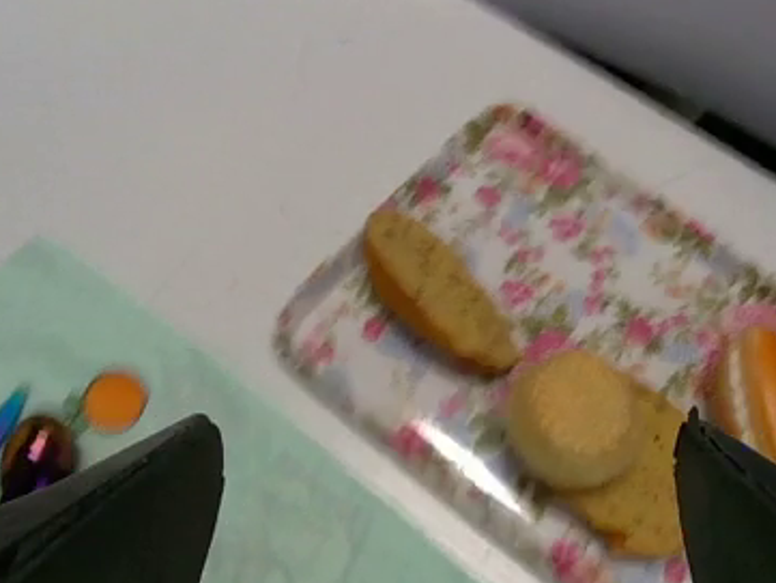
the floral tray @ [592, 261] vs the pale golden bread roll @ [572, 422] nearest fingers	The pale golden bread roll.
